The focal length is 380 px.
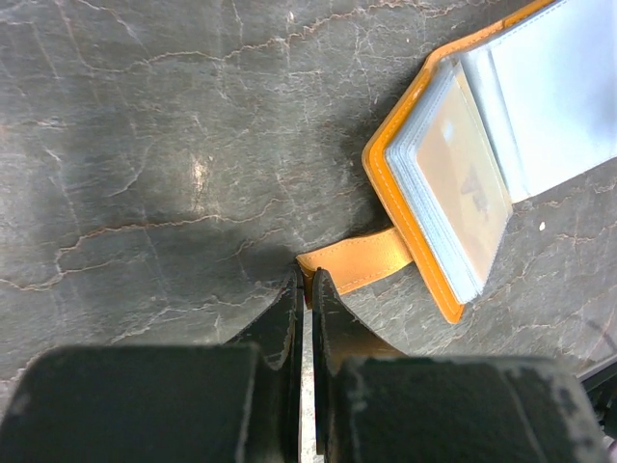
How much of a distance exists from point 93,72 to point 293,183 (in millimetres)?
71

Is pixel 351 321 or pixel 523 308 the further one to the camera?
pixel 523 308

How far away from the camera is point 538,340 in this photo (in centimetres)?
29.5

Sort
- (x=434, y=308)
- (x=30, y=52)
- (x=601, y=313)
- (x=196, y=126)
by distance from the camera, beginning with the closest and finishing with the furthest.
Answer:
1. (x=30, y=52)
2. (x=196, y=126)
3. (x=434, y=308)
4. (x=601, y=313)

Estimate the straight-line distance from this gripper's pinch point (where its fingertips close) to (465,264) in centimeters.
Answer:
6.8

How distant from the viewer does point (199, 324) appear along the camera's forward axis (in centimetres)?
13.5

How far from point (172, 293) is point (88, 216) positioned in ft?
0.118

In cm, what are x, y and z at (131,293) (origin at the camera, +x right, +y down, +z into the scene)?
(-5.8, 1.9, 12.0)

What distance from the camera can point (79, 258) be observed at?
0.110 metres

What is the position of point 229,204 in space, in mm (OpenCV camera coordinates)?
(-29, -10, 131)

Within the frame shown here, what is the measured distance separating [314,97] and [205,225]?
61 mm

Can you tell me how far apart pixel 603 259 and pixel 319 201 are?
310 millimetres

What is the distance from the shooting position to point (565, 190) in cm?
26.0

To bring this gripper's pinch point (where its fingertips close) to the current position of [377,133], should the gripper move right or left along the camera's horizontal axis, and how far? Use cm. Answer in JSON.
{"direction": "right", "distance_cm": 2.6}

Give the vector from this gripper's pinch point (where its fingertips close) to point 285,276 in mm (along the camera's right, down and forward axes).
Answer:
(-9, -2, 1)

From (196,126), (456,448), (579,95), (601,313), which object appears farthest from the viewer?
(601,313)

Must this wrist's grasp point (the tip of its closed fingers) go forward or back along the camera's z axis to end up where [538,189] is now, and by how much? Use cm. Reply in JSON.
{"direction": "forward", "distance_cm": 4.9}

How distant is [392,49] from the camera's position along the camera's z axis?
0.500ft

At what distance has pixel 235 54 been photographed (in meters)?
0.120

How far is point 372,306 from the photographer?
0.596 ft

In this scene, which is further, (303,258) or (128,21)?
(303,258)

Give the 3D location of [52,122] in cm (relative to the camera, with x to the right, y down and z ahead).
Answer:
(-6.9, -2.9, 9.9)

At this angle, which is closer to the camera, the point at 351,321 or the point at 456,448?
the point at 456,448

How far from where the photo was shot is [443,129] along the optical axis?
0.148 metres

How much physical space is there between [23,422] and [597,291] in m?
0.419

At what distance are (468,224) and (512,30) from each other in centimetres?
8.1

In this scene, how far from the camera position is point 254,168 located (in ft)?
0.434
